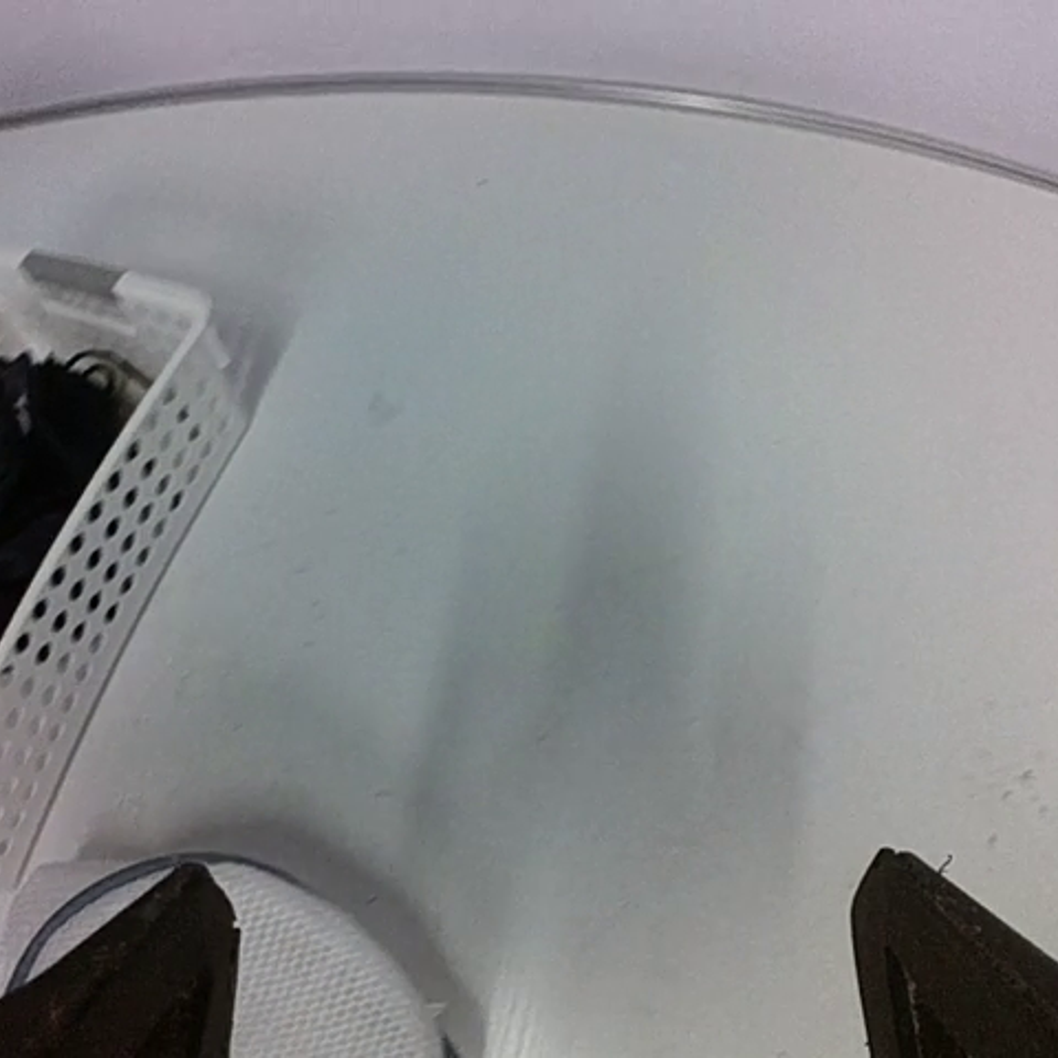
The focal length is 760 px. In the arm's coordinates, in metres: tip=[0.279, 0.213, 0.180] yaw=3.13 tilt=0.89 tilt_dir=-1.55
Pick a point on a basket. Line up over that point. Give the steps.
Basket: at (87, 607)
Spot straight below the gripper: (570, 879)
Offset right in the picture: about -0.199 m
Offset up in the picture: about 0.097 m
Picture right, in the arm's axes = (cos(yaw), sin(yaw)) = (cos(3.13), sin(3.13)) = (-1.000, 0.012)
Picture up, in the arm's axes = (-sin(yaw), cos(yaw)) = (-0.012, -1.000)
Move = offset right * picture right + offset up * picture up = -0.199 * (-1.000, 0.012) + 0.097 * (-0.012, -1.000) = (0.198, -0.099) m
Goal = tip + move = (0.279, 0.213) + (0.198, -0.099) = (0.477, 0.114) m
Distance to move = sqrt(0.198^2 + (-0.099)^2) = 0.221 m
Lined up to begin with (within 0.02 m)? 0.221 >= 0.02, so no
